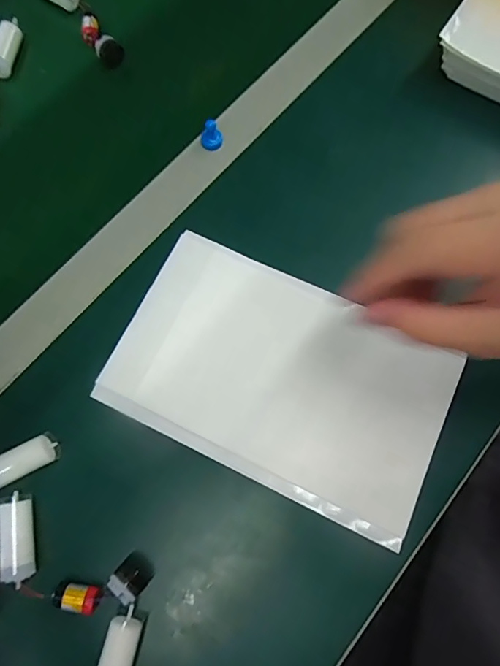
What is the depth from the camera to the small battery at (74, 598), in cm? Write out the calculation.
Edge pixels: (52, 594), (99, 602)
Actual size parallel to the image plane ≈ 3.0 cm
Size in the image = √((99 - 52)² + (602 - 594)²) = 48 px
Focal length ≈ 460 px
Depth = focal length × actual size / size in the image = 460 × 3.0 / 48 = 28.8 cm
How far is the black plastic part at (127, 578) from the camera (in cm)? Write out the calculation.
Edge pixels: (147, 557), (115, 597)
Actual size parallel to the image plane ≈ 3.3 cm
Size in the image = √((147 - 115)² + (597 - 557)²) = 51 px
Depth = focal length × actual size / size in the image = 460 × 3.3 / 51 = 29.8 cm
